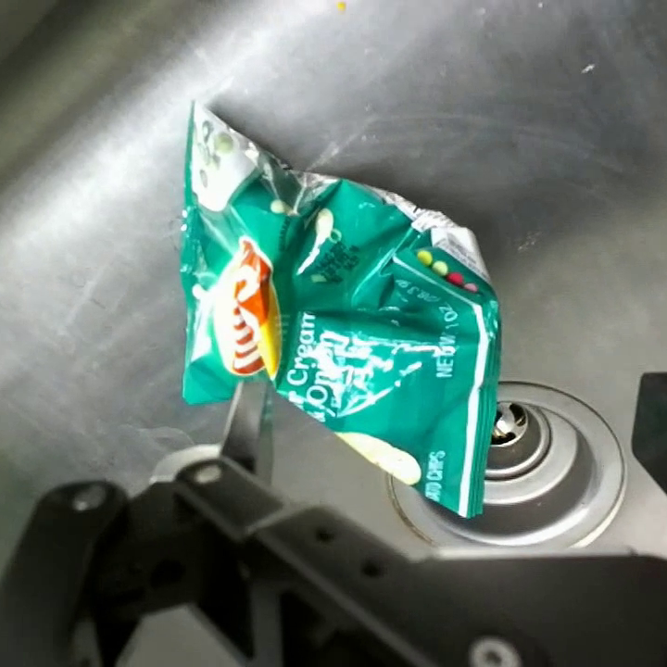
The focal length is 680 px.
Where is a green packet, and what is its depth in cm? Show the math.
Location: (338, 290)
Edges: (182, 249), (496, 379)
Size in pixels = √((496 - 182)² + (379 - 249)²) = 340 px
Physical size ≈ 12.5 cm
Distance = focal length · physical size / size in pixels = 680 · 12.5 / 340 = 25.0 cm
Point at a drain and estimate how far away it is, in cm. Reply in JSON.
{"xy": [556, 455], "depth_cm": 33.8}
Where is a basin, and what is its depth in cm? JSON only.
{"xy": [622, 131], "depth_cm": 25.3}
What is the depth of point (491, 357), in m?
0.229
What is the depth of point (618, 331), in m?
0.293
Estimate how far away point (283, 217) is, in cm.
23.3
